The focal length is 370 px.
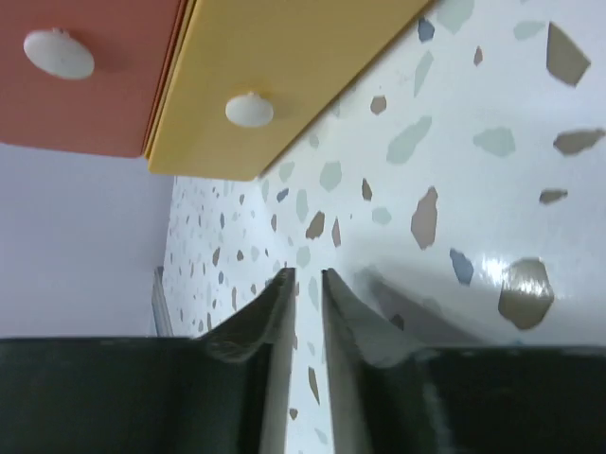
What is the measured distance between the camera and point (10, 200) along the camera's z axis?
0.522 meters

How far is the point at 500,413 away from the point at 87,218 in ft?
2.149

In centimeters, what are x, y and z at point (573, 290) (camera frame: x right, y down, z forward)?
(6.2, 1.4, 8.7)

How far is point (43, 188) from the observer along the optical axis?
0.532 metres

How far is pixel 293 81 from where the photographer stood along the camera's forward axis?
15.8 cm

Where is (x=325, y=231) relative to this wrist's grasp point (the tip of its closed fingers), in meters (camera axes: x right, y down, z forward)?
(0.009, -0.019, 0.035)

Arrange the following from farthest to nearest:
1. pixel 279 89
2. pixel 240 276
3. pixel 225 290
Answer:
pixel 225 290 > pixel 240 276 > pixel 279 89

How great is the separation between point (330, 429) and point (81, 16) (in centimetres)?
19.4

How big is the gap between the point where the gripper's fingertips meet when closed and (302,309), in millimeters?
57

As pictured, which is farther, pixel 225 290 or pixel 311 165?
pixel 225 290

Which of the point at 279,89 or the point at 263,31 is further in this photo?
the point at 279,89

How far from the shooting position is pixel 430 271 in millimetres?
126

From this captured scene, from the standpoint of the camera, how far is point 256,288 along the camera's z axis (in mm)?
260

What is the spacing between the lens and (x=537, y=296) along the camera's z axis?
0.094 meters

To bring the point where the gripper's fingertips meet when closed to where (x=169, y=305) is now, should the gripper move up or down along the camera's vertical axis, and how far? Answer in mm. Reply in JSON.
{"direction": "down", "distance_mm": 90}

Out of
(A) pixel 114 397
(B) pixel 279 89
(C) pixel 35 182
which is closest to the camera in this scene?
(A) pixel 114 397

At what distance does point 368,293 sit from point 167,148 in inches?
5.31

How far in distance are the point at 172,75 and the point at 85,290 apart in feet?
1.946

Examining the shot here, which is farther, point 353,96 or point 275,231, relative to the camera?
point 275,231

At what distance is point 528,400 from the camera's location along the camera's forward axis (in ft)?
0.101

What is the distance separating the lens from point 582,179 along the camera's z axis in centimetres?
8.7

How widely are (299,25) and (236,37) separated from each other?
2.3cm

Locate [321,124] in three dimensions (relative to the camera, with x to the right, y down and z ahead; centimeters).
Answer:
(0.6, -5.6, 19.3)

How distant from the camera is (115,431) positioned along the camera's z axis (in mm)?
30

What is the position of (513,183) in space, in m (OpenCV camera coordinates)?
(0.056, -0.014, 0.101)

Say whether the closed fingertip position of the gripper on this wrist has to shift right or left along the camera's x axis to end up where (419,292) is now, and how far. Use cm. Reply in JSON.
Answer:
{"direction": "right", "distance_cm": 3.9}

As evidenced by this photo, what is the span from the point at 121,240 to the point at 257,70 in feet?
1.807
